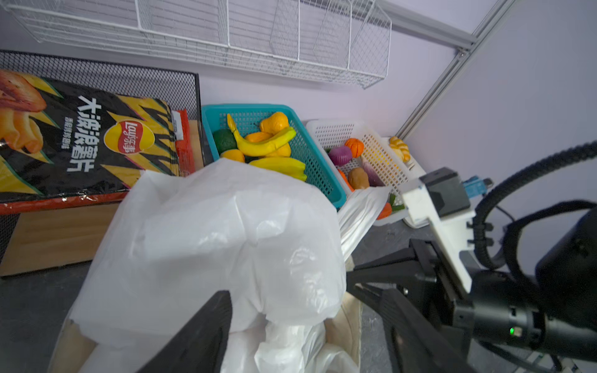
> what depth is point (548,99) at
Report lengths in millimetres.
560
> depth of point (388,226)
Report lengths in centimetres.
62.9
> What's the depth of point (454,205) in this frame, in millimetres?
168
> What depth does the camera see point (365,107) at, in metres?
0.758
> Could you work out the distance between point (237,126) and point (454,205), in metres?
0.554
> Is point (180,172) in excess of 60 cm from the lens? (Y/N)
N
